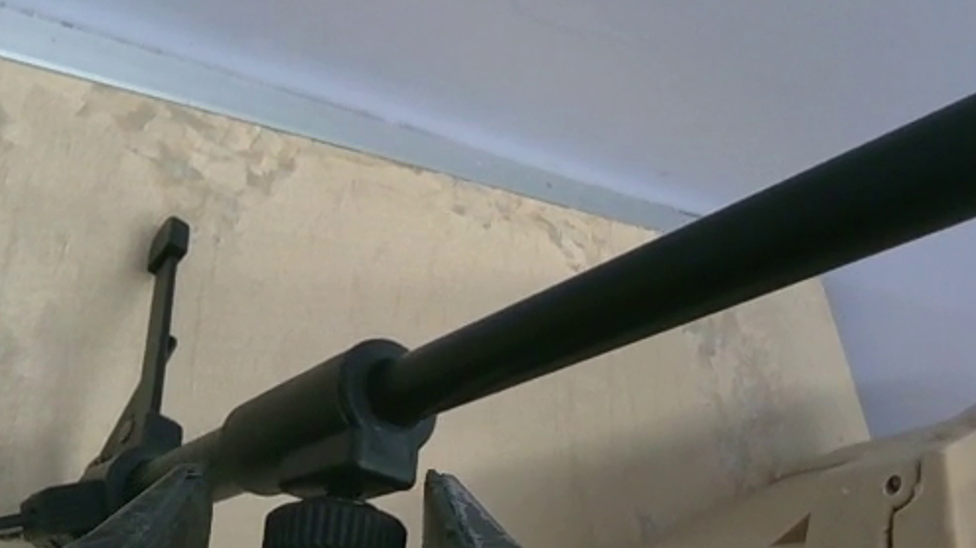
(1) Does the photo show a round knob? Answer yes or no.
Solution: Yes
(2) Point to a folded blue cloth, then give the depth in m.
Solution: Not visible
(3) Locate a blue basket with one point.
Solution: Not visible
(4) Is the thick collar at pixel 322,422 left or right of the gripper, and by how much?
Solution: Right: 0.002 m
